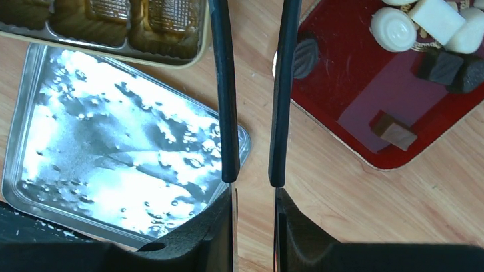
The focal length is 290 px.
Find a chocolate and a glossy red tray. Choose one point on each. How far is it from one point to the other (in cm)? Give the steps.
Chocolate: at (441, 63), depth ≈ 22.7 cm
Glossy red tray: at (361, 84), depth ≈ 24.9 cm
Offset in the image plane ≈ 5.9 cm
Depth offset = 24.9 − 22.7 = 2.2 cm
Distance = √(offset in the image plane² + depth offset²) = √(5.9² + 2.2²) = 6.3 cm
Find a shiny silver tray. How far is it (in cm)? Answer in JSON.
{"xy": [111, 173], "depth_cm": 27.6}
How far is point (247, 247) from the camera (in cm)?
34.5
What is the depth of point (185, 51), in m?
0.194
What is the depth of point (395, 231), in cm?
35.0
